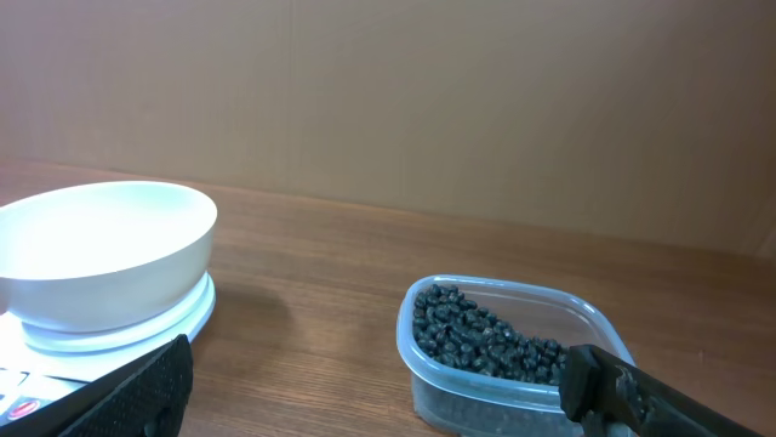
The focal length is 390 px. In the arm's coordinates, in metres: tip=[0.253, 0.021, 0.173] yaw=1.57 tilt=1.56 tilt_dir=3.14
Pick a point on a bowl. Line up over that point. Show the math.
Bowl: at (103, 248)
Where the gripper would land: below the picture
Gap right in the picture ≈ -0.252 m
Gap up in the picture ≈ 0.246 m
Picture right, in the arm's axes = (cos(yaw), sin(yaw)) = (cos(1.57), sin(1.57)) = (0.001, 1.000)
Picture up, in the arm's axes = (-sin(yaw), cos(yaw)) = (-1.000, 0.001)
Move = gap right · picture right + gap up · picture up = -0.252 · (0.001, 1.000) + 0.246 · (-1.000, 0.001) = (-0.246, -0.252) m
New position = tip + move = (0.253, 0.021) + (-0.246, -0.252) = (0.007, -0.231) m
Length of the move = √((-0.246)² + (-0.252)²) = 0.352 m
Lined up before the move (within 0.02 m)? 0.352 ≥ 0.02, so no
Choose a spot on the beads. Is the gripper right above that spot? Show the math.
Beads: at (485, 340)
Where the gripper would land: below the picture
Gap right in the picture ≈ 0.086 m
Gap up in the picture ≈ 0.152 m
Picture right, in the arm's axes = (cos(yaw), sin(yaw)) = (cos(1.57), sin(1.57)) = (0.001, 1.000)
Picture up, in the arm's axes = (-sin(yaw), cos(yaw)) = (-1.000, 0.001)
Move = gap right · picture right + gap up · picture up = 0.086 · (0.001, 1.000) + 0.152 · (-1.000, 0.001) = (-0.152, 0.086) m
New position = tip + move = (0.253, 0.021) + (-0.152, 0.086) = (0.101, 0.107) m
Length of the move = √((-0.152)² + 0.086²) = 0.175 m
Lined up (within 0.02 m)? 0.175 ≥ 0.02, so no
